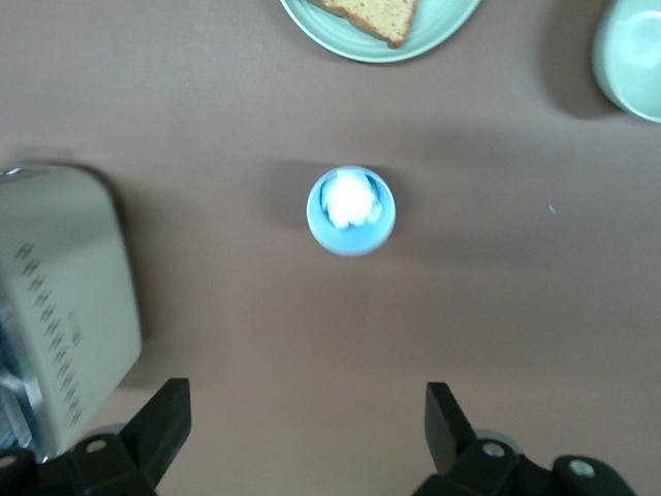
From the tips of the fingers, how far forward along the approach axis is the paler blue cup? 9.1 in.
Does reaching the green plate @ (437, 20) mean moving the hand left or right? Right.
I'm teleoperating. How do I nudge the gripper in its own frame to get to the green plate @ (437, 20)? 4.1 in right, then 10.0 in up, then 8.5 in forward.
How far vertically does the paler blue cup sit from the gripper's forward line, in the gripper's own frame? 2.1 in up.
